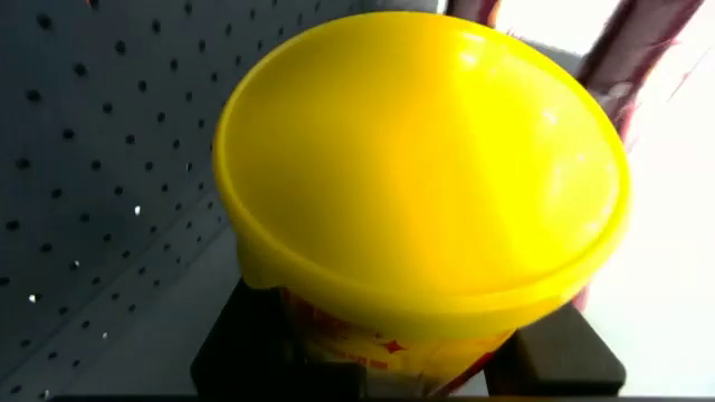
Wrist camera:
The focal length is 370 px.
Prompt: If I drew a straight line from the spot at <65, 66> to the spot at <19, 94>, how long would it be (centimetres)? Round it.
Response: 3 cm

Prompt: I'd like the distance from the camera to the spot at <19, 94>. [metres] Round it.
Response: 0.19 m

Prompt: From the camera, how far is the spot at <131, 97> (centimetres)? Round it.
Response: 24 cm

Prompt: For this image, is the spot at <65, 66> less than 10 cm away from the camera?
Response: no

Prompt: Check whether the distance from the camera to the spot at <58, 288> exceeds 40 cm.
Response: no

